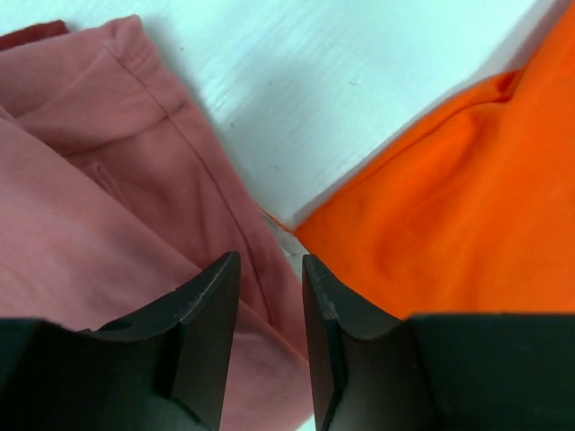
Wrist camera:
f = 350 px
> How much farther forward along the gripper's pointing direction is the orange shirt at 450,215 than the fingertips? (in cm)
3.4 cm from the fingertips.
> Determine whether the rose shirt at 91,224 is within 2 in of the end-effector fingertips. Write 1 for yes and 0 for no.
0
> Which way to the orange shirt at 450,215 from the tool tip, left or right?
Going by the photo, right.
